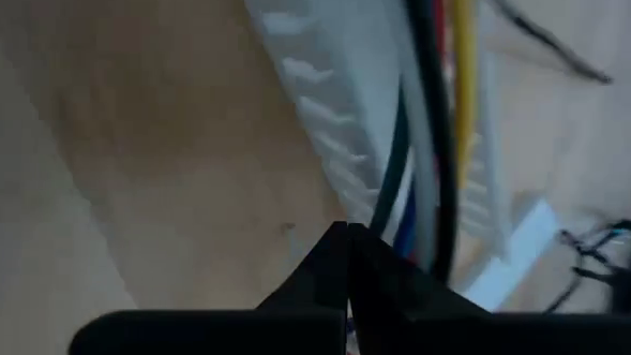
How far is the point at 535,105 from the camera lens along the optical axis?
0.219 m

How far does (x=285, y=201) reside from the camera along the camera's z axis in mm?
157

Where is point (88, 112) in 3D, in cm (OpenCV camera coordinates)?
(-7.4, -2.1, 11.2)

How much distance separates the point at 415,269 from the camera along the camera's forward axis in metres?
0.073

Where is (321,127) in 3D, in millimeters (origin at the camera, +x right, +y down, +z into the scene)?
(3, -22, 149)

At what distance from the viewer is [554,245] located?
295 mm

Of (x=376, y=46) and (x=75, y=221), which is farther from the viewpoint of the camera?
(x=376, y=46)

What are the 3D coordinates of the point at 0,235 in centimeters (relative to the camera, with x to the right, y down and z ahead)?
(-10.2, 1.9, 11.2)

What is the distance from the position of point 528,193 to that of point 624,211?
0.183m

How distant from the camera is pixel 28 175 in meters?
0.110

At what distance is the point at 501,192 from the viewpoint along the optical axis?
9.13 inches

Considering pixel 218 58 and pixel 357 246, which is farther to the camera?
pixel 218 58

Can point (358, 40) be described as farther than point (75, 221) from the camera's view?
Yes

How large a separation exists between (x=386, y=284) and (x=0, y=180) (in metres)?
0.120

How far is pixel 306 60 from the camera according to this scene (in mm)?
136

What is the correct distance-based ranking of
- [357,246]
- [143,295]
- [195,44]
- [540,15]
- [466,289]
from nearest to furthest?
1. [357,246]
2. [195,44]
3. [143,295]
4. [540,15]
5. [466,289]

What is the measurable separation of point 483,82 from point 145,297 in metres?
0.198

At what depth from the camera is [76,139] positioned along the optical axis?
0.113m

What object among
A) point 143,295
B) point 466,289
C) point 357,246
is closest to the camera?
point 357,246

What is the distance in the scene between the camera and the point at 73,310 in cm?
13.0

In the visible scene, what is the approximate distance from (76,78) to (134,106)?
0.70 inches

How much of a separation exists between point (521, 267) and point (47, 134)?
0.309 m
